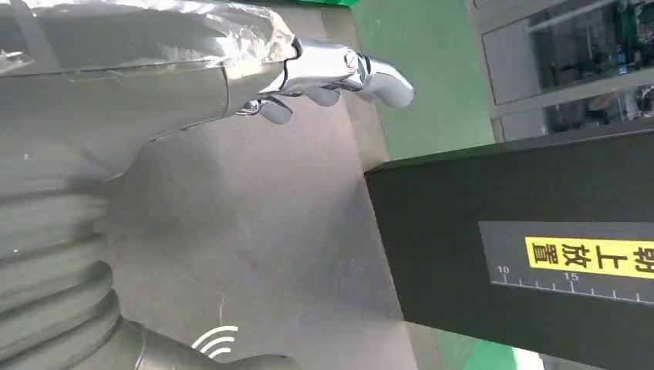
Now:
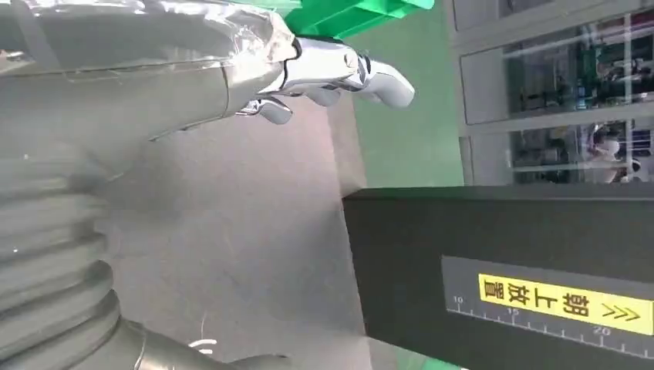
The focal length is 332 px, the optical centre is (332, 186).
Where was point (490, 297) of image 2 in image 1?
[541, 263]
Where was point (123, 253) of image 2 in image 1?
[126, 233]
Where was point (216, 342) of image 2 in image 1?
[237, 329]
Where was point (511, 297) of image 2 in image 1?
[567, 260]
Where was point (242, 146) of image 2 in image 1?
[248, 118]
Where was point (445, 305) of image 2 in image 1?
[488, 278]
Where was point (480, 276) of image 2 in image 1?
[528, 239]
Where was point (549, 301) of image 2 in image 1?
[616, 259]
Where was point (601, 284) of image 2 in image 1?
out of view
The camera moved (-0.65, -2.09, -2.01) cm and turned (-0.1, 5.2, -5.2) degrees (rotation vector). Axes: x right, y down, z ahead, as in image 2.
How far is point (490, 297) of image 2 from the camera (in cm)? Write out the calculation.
Same point in image 1: (541, 263)
Lens distortion: small
Without the rotation = (541, 263) rotated by (0.1, -5.2, 5.2) degrees = (494, 275)
Shift in y = 275 - 297 = -22 px
Pixels from centre = 275 - 186 = 89 px
Depth = (focal length * move down - pixels from centre * move ahead) / shift = (332 * (-2.09) - 89 * (-2.01)) / (-22) = (-693.88 - (-178.89)) / (-22) = -514.99 / (-22) = 23.4 cm
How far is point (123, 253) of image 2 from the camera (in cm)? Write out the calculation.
Same point in image 1: (126, 233)
Lens distortion: small
Without the rotation = (126, 233) rotated by (0.1, -5.2, 5.2) degrees = (78, 214)
Shift in x = 78 - 123 = -45 px
Pixels from centre = 78 - 332 = -254 px
Depth = (focal length * move right - pixels from centre * move ahead) / shift = (332 * (-0.65) - (-254) * (-2.01)) / (-45) = (-215.8 - 510.54) / (-45) = -726.34 / (-45) = 16.1 cm
